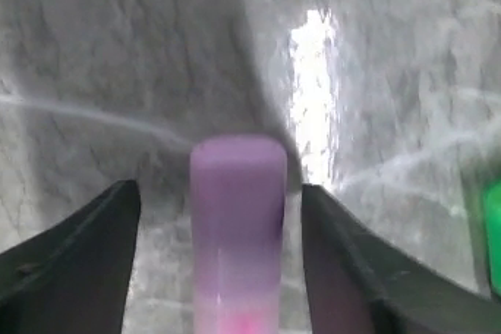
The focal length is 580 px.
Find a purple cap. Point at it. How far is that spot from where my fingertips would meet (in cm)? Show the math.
Where the fingertips would meet: at (218, 195), depth ≈ 14.9 cm
Purple cap: at (239, 217), depth ≈ 13.8 cm
Forward = object depth − fingertip depth = 13.8 − 14.9 = -1.1 cm
Right of the fingertips ≈ 0.5 cm
Down from the fingertips ≈ 0.4 cm
Straight-line distance = √(forward² + right² + down²) = √((-1.1)² + 0.5² + 0.4²) = 1.3 cm
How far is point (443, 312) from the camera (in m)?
0.070
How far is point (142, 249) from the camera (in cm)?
15.9
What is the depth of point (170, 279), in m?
0.164
